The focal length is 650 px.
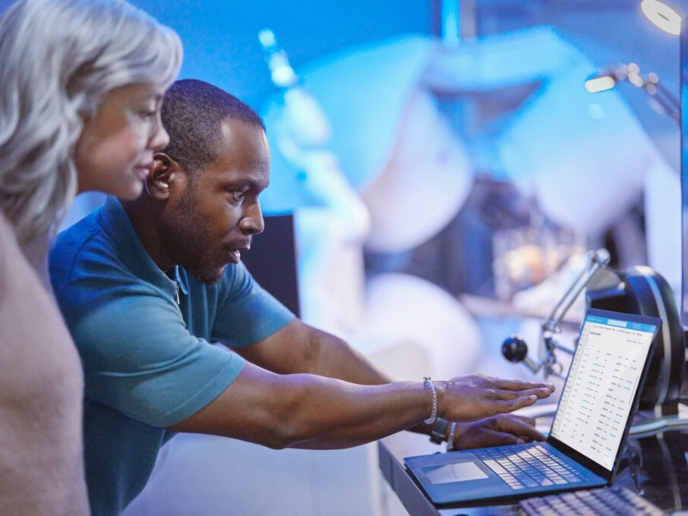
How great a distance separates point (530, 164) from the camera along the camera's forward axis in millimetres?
4687

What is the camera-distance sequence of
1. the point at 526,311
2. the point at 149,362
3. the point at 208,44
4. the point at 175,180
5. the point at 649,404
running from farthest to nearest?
the point at 526,311 > the point at 208,44 > the point at 649,404 > the point at 175,180 > the point at 149,362

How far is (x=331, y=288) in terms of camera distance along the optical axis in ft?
12.8

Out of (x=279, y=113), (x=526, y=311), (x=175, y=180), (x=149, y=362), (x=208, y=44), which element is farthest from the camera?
(x=526, y=311)

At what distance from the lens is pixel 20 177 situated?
2.27 feet

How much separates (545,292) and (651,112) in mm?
2039

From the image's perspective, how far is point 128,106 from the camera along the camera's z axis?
2.49 ft

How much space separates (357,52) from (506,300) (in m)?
2.17

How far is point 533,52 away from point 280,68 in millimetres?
1952

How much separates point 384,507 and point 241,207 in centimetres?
98

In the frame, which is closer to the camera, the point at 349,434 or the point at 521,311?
the point at 349,434

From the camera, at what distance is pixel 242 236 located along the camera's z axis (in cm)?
104

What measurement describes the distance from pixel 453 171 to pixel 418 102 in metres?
0.60

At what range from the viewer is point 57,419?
727 millimetres

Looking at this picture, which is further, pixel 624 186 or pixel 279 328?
pixel 624 186

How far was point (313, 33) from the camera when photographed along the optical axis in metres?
4.06

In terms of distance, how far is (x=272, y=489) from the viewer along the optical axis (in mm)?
1816

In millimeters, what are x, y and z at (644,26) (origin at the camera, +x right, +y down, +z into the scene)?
(1246, -961, 2696)

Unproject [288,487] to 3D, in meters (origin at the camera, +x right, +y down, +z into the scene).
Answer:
(-0.15, 0.64, 1.82)

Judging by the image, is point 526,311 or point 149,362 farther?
point 526,311

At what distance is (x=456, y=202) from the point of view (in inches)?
192

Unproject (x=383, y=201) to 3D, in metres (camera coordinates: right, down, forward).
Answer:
(0.28, -0.40, 4.63)

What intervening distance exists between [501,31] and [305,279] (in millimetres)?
2514
